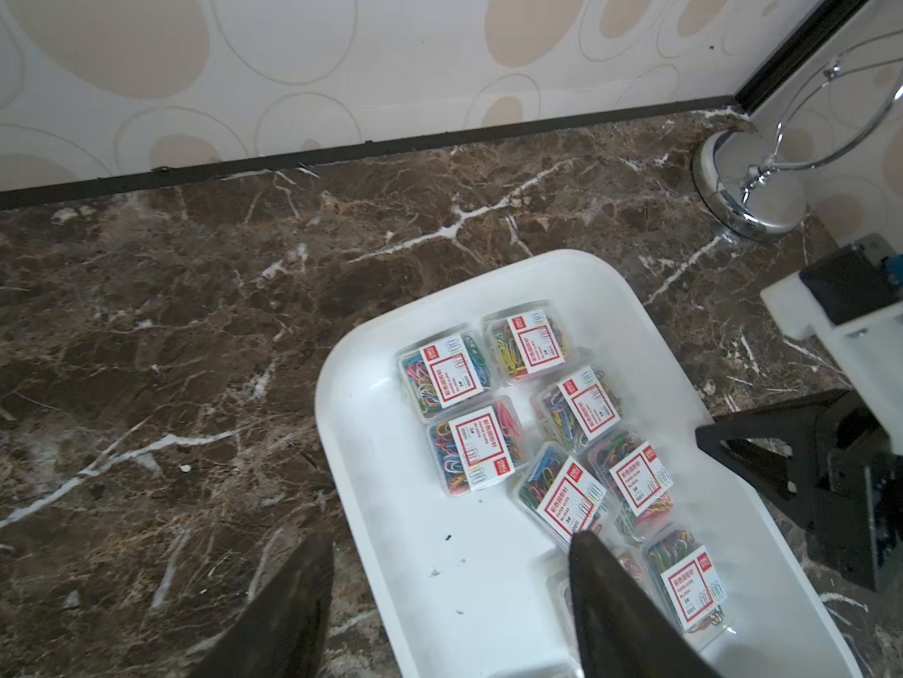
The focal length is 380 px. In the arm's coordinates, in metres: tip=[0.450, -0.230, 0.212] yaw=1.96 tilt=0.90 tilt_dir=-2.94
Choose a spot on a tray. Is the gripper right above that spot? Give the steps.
Tray: pixel (459, 561)
Spot straight below the gripper: (388, 528)
Offset right in the image ≈ 0.051 m
Offset up in the image ≈ -0.021 m
Image right, in the arm's axes = (cos(yaw), sin(yaw)) = (cos(1.96), sin(1.96)) = (-0.379, 0.925)
Image up, in the arm's axes = (-sin(yaw), cos(yaw)) = (-0.925, -0.379)
Move = offset right · image right + offset up · image up = 0.051 · (-0.379, 0.925) + (-0.021) · (-0.925, -0.379) = (0.000, 0.055) m
Target = tip + move = (0.450, -0.230) + (0.000, 0.055) = (0.450, -0.175) m
Distance to move = √(0.000² + 0.055²) = 0.055 m
Lined up (within 0.02 m)? 0.055 ≥ 0.02, so no
